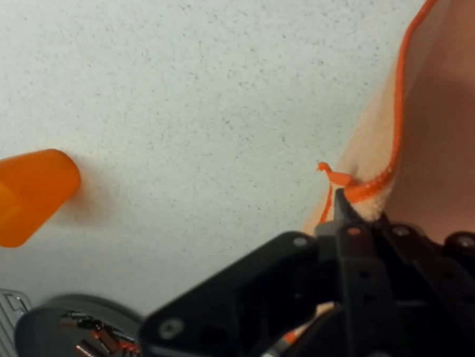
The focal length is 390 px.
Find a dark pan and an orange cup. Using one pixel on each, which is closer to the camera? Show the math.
Dark pan: pixel (71, 325), depth ≈ 50.4 cm
Orange cup: pixel (17, 195), depth ≈ 33.2 cm
Comparison: 33.2 < 50.4
Closer to the camera: orange cup
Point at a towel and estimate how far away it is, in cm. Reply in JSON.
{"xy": [474, 123], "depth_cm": 27.1}
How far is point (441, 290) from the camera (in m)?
0.091
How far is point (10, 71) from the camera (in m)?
0.368
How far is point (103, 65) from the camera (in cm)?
33.8
